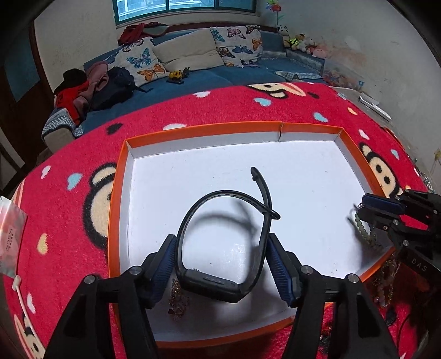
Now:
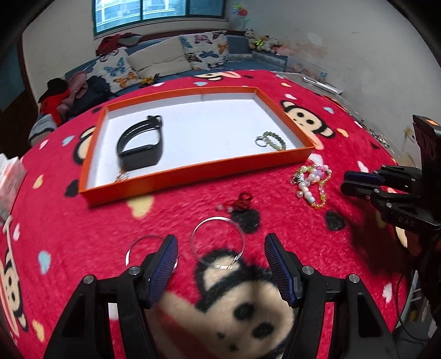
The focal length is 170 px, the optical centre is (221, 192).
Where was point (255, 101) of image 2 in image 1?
[338, 145]
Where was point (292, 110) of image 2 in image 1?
[372, 161]
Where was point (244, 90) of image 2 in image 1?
[328, 130]
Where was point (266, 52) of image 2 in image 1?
[302, 52]
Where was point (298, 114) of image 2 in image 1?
[376, 167]
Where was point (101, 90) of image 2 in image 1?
[124, 83]
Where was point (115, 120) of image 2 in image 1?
[145, 161]
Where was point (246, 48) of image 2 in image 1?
[280, 46]
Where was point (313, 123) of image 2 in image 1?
[389, 182]
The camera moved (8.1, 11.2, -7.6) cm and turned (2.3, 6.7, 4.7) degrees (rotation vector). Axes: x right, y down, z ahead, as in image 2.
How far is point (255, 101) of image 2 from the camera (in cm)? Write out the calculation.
Same point in image 1: (338, 145)
Lens distortion: too large to triangulate
Estimated depth ≈ 31.3 cm
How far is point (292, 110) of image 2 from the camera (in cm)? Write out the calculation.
Same point in image 1: (372, 161)
Lens distortion: too large to triangulate
Estimated depth ≈ 31.8 cm
